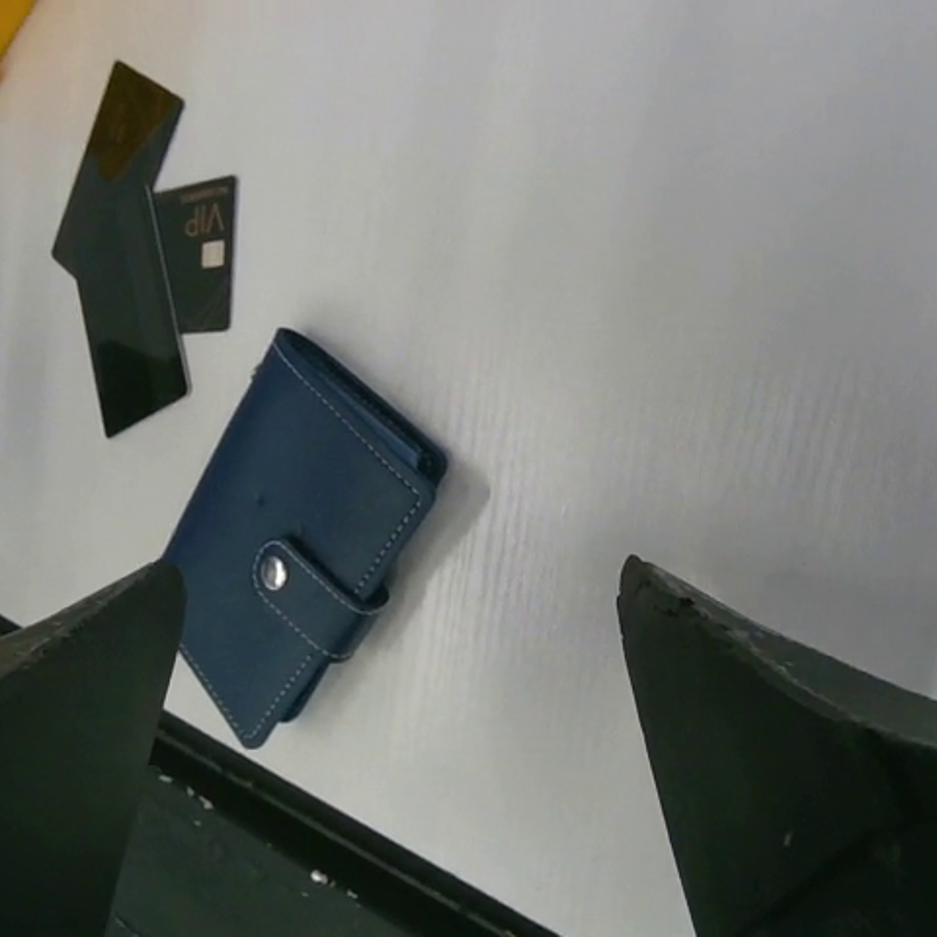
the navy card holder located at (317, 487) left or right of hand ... Left
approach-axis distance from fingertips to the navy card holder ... 5.7 cm
